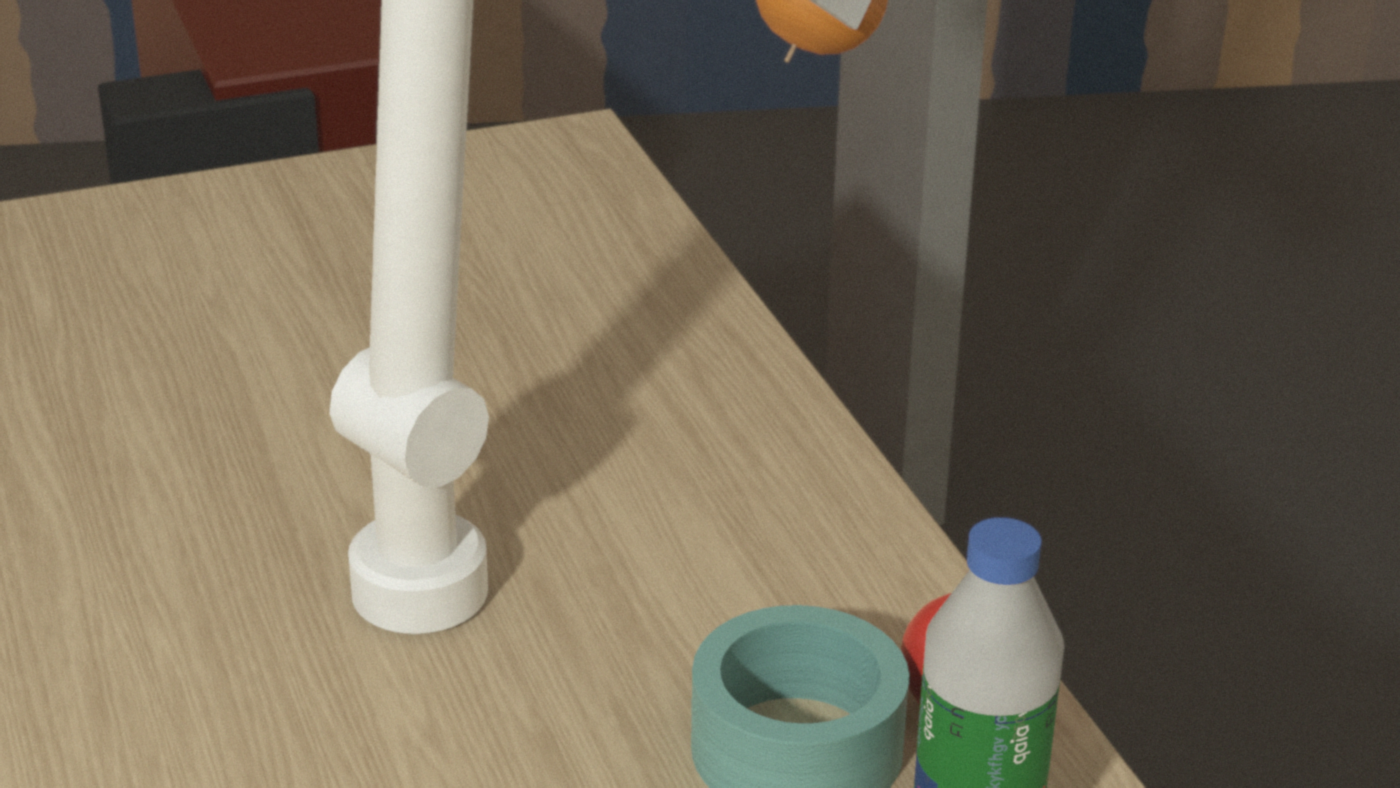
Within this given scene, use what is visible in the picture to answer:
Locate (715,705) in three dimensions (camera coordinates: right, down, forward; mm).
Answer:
(7, 144, 1120)

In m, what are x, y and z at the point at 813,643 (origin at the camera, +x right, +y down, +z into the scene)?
(0.055, 0.122, 1.180)

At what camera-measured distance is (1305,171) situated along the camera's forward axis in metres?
3.484

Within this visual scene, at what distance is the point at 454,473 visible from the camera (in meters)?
1.201

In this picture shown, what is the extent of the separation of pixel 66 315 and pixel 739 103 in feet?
7.221

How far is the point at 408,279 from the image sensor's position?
1147 mm

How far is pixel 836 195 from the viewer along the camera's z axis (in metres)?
2.701

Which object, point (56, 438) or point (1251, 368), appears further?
point (1251, 368)

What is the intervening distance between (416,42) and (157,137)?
1160mm

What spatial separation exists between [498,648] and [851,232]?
1507 millimetres

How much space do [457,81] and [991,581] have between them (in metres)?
0.337

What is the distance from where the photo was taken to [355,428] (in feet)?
3.912

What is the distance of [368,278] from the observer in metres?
1.546

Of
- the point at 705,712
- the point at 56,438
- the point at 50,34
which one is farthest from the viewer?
the point at 50,34

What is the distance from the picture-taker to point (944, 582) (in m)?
1.282

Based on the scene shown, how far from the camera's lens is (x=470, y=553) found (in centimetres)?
123.9

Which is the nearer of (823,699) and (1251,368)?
(823,699)

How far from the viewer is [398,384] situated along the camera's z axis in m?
1.173

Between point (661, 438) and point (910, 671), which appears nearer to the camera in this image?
point (910, 671)

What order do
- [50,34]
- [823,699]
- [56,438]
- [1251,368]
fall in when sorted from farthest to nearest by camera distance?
1. [50,34]
2. [1251,368]
3. [56,438]
4. [823,699]

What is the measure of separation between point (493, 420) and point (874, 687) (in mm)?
345

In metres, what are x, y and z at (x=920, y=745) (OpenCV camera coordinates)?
(0.097, 0.155, 1.068)

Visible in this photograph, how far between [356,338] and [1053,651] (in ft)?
1.964
